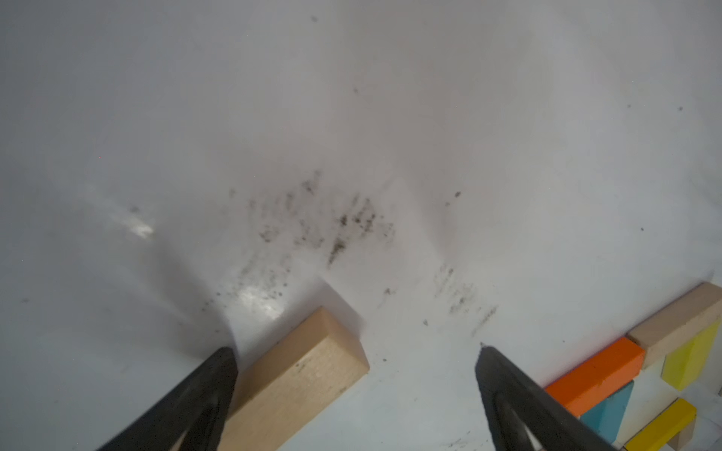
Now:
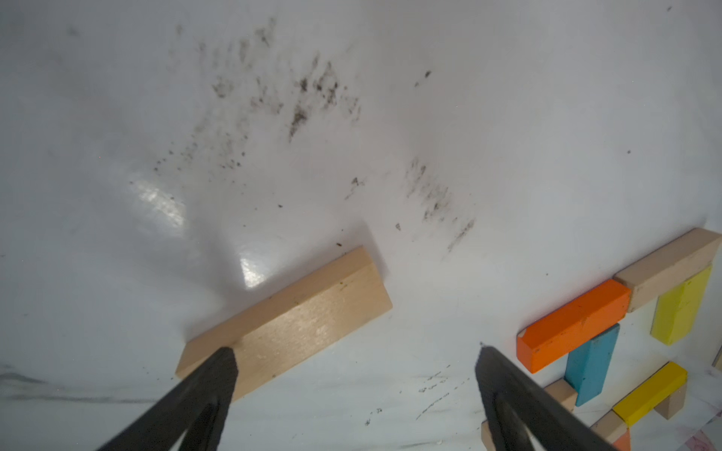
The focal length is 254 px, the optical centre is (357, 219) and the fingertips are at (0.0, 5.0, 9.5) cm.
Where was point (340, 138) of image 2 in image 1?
[375, 259]
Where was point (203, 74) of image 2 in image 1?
[251, 225]
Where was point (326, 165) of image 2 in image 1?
[361, 283]
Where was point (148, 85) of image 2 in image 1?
[200, 242]
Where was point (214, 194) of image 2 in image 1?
[256, 322]
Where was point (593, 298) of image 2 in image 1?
[608, 358]
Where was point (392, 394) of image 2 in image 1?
out of view
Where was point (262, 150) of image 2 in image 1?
[302, 279]
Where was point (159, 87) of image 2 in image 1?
[209, 242]
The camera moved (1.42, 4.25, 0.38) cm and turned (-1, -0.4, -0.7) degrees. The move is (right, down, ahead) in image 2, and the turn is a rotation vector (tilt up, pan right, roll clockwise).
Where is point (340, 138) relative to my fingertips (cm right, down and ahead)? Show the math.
In image 1: (375, 259)
Lens distortion: small
Corrected for the turn = (375, 259) rotated by (1, 0.4, 0.7) degrees = (376, 255)
Disparity in y = 255 - 138 = 117 px
Pixels from centre = 255 - 219 = 36 px
Depth = (focal length · move down - pixels from centre · move ahead) / disparity = (254 · 4.25 - 36 · 0.38) / 117 = (1079.5 - 13.68) / 117 = 1065.82 / 117 = 9.1 cm
Right of the camera ≈ -0.6 cm
Down from the camera ≈ -2.7 cm
From the fingertips = (right, down, depth) - fingertips = (-0.6, -2.7, 9.1) - (0.0, 5.0, 9.5) = (-0.6, -7.7, -0.4) cm
Would the fingertips close on that exact spot? no
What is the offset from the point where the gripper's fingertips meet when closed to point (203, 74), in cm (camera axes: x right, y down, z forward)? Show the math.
In image 1: (251, 225)
Lens distortion: small
Corrected for the turn = (251, 225) rotated by (1, 0.4, 0.7) degrees = (253, 219)
Disparity in y = 219 - 74 = 145 px
Pixels from centre = 219 - 219 = 0 px
Depth = (focal length · move down - pixels from centre · move ahead) / disparity = (254 · 4.25 - 0 · 0.38) / 145 = (1079.5 - 0) / 145 = 1079.5 / 145 = 7.4 cm
Right of the camera ≈ -4.5 cm
Down from the camera ≈ -4.0 cm
From the fingertips = (right, down, depth) - fingertips = (-4.5, -4.0, 7.4) - (0.0, 5.0, 9.5) = (-4.5, -9.0, -2.1) cm
Would the fingertips close on that exact spot? no
